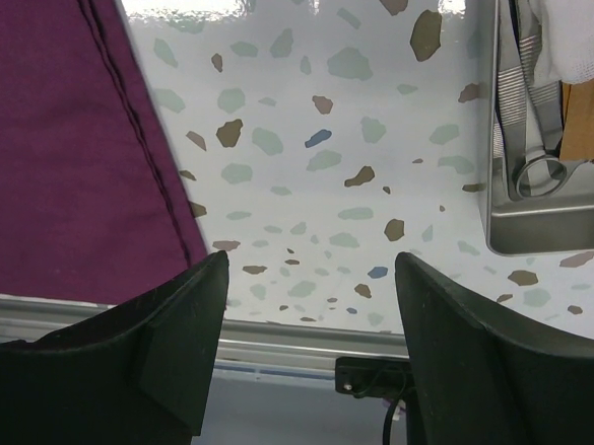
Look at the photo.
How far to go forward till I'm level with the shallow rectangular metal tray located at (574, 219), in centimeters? 5.3 cm
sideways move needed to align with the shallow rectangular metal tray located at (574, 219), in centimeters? 14.2 cm right
